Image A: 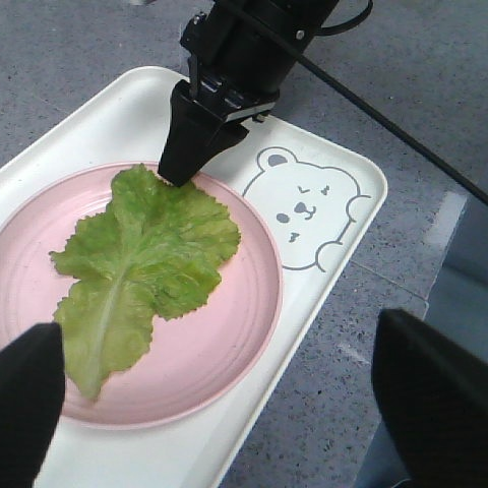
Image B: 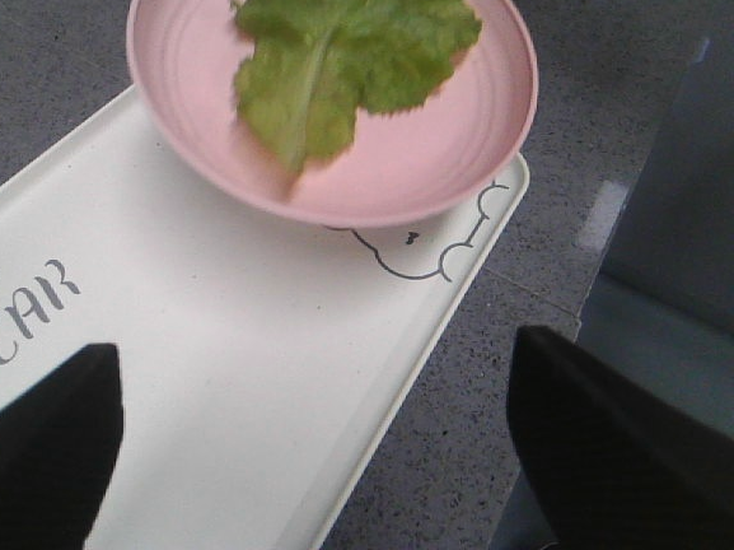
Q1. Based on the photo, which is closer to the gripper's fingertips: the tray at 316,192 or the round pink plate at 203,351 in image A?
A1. round pink plate

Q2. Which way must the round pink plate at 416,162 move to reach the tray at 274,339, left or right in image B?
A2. left

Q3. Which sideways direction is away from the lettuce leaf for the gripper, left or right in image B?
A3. left

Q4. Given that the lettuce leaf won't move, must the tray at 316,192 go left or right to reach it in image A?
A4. left

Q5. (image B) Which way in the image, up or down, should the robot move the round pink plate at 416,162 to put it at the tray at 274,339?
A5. down

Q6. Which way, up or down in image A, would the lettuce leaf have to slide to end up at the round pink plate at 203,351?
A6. down

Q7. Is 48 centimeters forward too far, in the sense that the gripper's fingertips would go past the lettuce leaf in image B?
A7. yes

